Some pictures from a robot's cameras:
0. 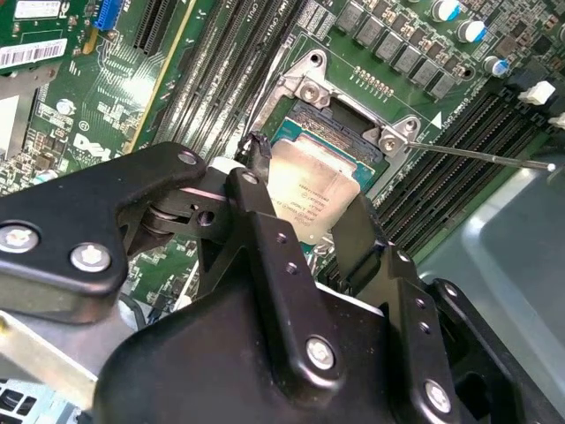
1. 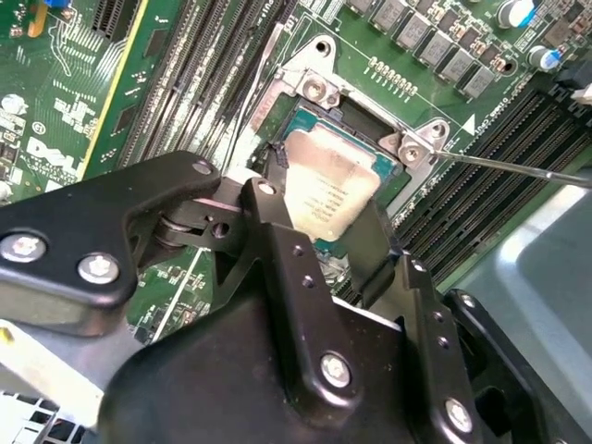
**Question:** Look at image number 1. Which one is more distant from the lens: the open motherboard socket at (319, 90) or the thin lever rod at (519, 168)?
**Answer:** the open motherboard socket

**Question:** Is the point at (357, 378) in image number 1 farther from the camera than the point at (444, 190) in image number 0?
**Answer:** nope

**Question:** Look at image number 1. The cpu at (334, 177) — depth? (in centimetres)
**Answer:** 15.2 cm

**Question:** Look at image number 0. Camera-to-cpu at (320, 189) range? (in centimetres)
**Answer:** 15.4 cm

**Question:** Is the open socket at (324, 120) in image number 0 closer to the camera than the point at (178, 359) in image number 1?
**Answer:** nope

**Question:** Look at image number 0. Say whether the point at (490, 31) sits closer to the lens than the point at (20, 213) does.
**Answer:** nope

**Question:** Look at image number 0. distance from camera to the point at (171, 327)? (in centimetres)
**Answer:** 6.2 cm

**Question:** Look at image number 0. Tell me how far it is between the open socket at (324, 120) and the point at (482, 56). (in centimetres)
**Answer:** 7.5 cm

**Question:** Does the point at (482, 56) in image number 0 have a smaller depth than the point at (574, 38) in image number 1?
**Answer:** nope

